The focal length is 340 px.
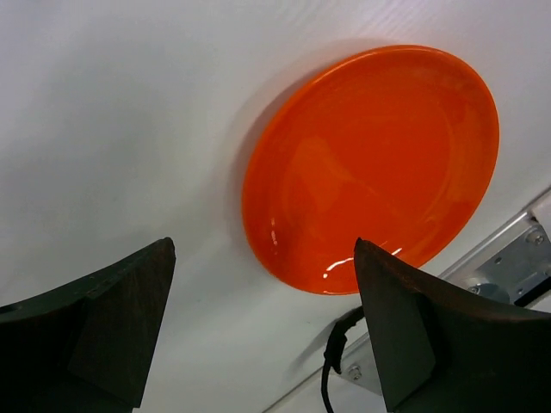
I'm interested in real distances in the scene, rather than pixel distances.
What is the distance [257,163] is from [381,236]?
0.344 ft

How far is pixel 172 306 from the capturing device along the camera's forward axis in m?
0.21

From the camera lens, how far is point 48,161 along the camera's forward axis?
0.15 metres

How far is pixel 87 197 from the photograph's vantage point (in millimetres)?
164

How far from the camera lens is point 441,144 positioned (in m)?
0.19

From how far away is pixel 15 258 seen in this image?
17.1 centimetres

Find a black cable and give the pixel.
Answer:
(331, 361)

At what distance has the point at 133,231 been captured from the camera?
0.591 ft

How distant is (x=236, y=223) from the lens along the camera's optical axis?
19.3 cm

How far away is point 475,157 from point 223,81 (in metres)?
0.15

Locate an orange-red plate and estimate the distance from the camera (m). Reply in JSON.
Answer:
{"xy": [370, 163], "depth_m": 0.190}

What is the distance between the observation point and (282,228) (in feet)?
0.64

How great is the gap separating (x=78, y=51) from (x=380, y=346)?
160 millimetres

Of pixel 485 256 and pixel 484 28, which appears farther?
pixel 485 256

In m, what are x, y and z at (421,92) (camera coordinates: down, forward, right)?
(-0.058, 0.170, 0.073)

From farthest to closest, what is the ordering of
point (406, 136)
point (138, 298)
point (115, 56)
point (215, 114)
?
point (406, 136), point (215, 114), point (115, 56), point (138, 298)

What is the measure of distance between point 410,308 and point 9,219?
18.0 cm

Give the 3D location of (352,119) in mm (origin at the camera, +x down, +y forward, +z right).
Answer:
(-45, 172, 38)

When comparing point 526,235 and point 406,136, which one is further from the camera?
point 526,235
